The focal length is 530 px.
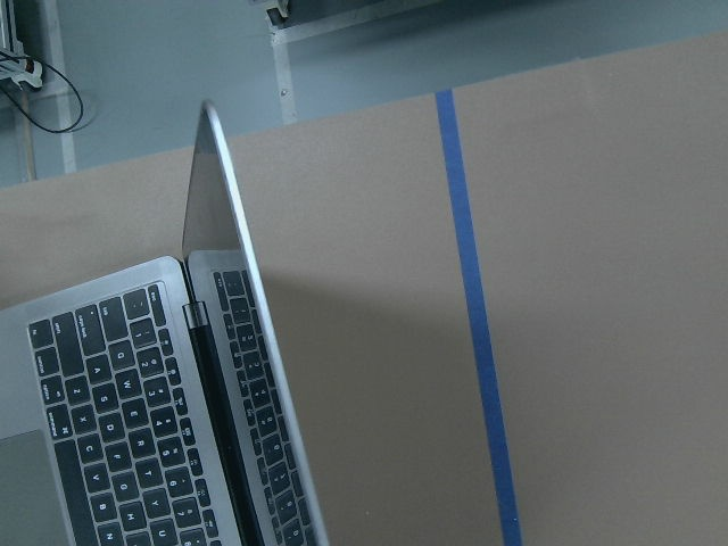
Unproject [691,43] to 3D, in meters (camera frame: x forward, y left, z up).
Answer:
(0.284, -0.177, 0.126)

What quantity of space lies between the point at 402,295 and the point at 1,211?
0.969 ft

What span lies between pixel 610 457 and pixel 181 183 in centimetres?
30.7

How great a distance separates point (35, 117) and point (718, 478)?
160.1cm

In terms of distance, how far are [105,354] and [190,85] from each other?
1094mm

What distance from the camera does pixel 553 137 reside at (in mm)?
299

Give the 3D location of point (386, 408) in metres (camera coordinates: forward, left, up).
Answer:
(0.314, -0.013, -0.080)

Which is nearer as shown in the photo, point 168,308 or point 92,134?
point 168,308

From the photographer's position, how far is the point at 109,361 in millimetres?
334

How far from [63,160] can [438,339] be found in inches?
53.70

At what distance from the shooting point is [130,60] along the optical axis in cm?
131.2

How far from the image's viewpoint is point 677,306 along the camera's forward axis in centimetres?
28.2

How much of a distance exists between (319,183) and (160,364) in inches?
5.86

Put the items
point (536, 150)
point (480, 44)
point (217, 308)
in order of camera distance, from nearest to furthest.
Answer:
point (536, 150), point (217, 308), point (480, 44)

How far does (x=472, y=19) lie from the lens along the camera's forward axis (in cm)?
110.9

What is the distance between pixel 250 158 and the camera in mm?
339

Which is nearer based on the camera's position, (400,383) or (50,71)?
(400,383)

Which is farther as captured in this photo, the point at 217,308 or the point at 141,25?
the point at 141,25

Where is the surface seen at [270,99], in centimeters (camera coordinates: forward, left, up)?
(122.0, 21.7, 40.6)

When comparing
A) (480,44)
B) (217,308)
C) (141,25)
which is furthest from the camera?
(141,25)

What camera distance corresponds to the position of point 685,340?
0.280 metres

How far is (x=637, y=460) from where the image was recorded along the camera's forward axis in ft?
0.930

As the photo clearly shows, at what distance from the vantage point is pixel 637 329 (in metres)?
0.286
